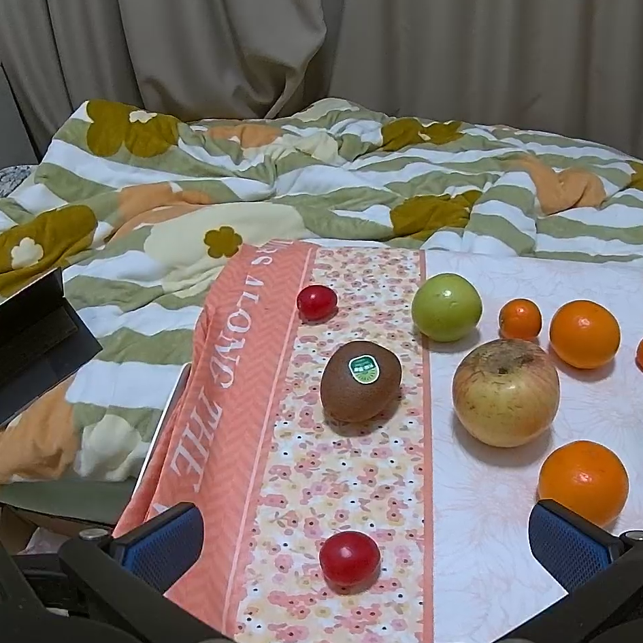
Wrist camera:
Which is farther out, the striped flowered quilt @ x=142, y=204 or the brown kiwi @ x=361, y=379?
The striped flowered quilt
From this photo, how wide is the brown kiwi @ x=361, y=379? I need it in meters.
0.053 meters
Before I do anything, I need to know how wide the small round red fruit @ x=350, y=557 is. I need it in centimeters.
3.3 centimeters
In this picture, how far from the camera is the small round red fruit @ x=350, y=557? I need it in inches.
10.5 inches
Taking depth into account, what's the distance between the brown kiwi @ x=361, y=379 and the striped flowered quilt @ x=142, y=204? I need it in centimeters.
81.1 centimeters
